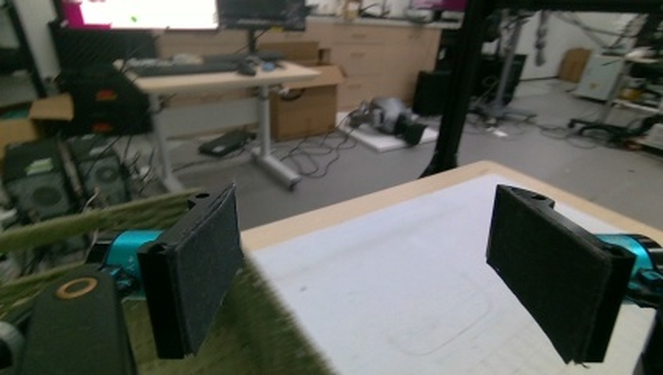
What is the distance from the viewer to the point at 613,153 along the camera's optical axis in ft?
8.836

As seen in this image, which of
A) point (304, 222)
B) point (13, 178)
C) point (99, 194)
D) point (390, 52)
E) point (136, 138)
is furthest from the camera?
point (390, 52)

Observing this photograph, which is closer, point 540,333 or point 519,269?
point 519,269

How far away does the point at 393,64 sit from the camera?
316.4 centimetres

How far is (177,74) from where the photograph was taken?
1.435 meters

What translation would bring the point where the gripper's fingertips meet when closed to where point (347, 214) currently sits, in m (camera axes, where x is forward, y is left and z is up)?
(0.456, -0.017, -0.038)

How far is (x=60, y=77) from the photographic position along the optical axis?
219.8cm

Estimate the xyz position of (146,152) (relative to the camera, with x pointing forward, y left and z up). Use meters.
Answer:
(2.241, 1.231, 0.234)

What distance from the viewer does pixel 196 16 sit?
171.3 centimetres

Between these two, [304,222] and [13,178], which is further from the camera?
[13,178]

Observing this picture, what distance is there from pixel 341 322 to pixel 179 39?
2216 mm

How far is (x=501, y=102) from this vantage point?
3.400 metres

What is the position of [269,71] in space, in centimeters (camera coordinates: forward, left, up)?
(159.5, 29.2, 54.8)

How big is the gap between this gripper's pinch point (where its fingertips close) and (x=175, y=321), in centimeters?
6.4

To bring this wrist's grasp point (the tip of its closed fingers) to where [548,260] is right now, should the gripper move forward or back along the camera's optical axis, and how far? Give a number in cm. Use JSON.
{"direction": "back", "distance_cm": 3.5}

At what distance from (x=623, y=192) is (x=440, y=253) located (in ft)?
7.607

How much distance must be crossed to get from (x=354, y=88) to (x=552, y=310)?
3.108 m

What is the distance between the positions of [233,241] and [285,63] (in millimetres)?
1880

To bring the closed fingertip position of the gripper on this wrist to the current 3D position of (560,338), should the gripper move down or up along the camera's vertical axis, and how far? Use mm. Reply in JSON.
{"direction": "down", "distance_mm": 26}

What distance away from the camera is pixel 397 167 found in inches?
88.77

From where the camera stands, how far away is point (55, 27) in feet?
7.148

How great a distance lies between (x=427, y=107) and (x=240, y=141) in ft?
6.039

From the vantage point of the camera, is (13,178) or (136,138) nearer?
(13,178)

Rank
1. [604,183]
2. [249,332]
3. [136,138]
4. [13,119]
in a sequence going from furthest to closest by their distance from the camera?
1. [136,138]
2. [604,183]
3. [13,119]
4. [249,332]

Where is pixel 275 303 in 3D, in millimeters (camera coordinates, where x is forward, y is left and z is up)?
(234, 39, -80)

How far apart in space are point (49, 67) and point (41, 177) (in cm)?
161.4

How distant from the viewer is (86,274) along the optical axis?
0.209 ft
